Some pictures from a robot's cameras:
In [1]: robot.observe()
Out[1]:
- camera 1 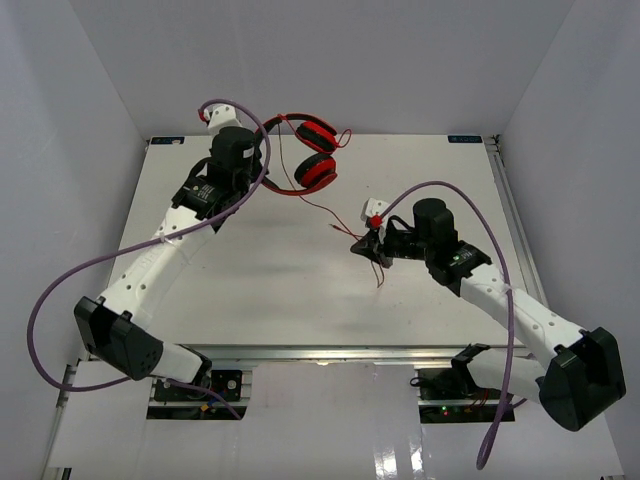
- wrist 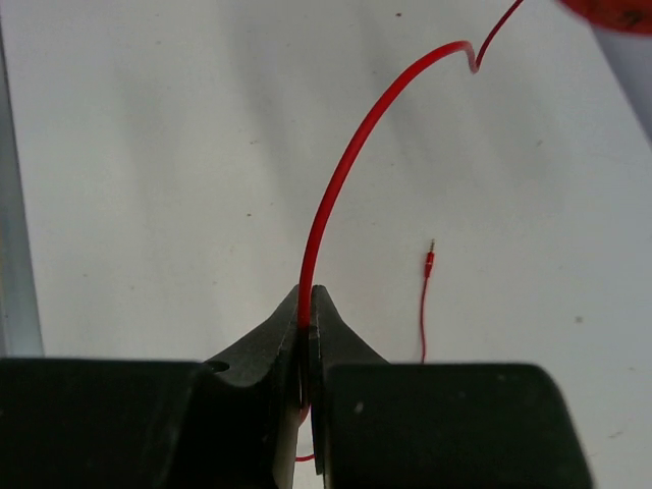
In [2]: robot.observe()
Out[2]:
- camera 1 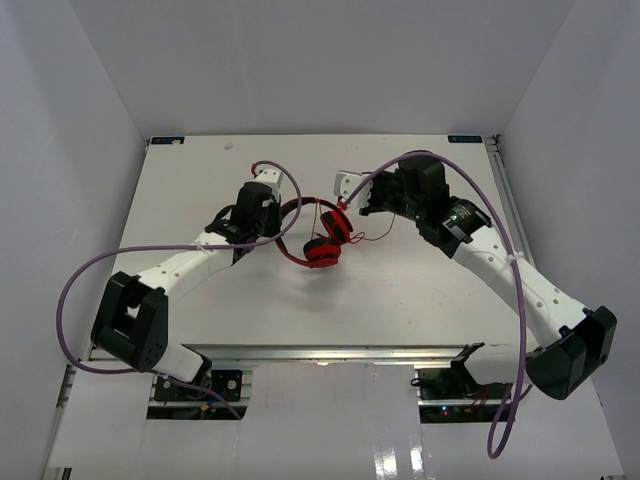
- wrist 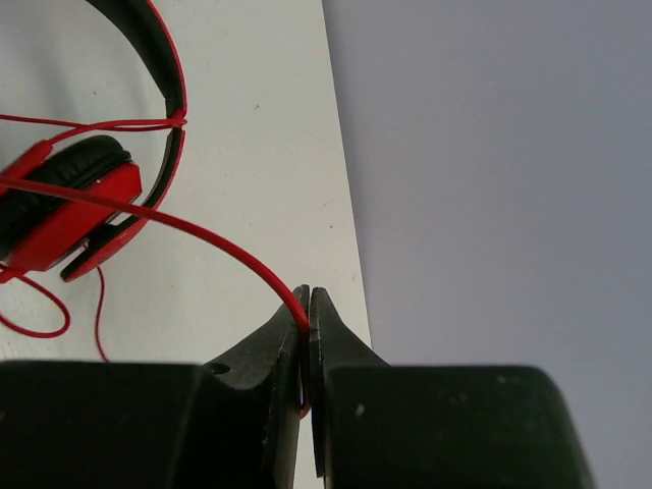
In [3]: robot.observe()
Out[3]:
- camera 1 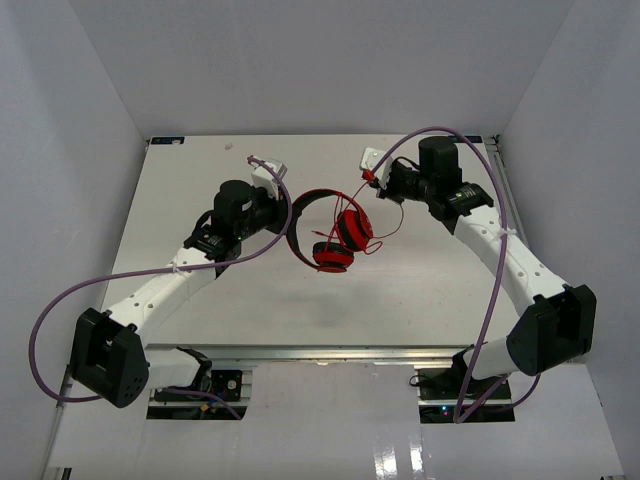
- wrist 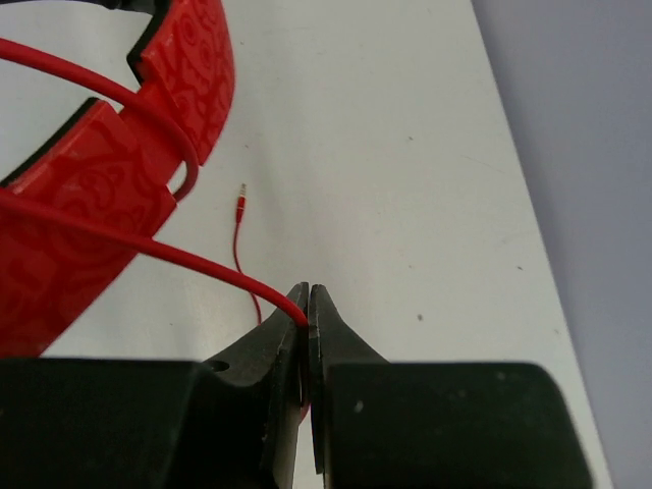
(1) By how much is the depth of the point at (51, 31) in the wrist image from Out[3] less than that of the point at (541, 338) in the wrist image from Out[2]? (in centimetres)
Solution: 18 centimetres
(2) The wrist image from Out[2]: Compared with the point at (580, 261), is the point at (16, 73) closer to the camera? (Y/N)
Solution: Y
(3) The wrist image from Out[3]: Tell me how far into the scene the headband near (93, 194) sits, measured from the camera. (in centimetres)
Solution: approx. 7 centimetres
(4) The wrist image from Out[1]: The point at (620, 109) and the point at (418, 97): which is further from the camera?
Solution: the point at (620, 109)
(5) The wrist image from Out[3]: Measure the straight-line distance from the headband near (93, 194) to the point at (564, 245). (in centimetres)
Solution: approx. 55 centimetres
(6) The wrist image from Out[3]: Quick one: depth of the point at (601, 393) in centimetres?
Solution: approx. 49 centimetres
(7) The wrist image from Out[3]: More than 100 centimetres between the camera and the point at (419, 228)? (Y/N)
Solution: N
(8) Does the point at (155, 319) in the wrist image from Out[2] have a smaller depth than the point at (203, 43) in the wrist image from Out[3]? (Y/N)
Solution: N
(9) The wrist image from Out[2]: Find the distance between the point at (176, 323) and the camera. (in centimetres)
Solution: approx. 42 centimetres
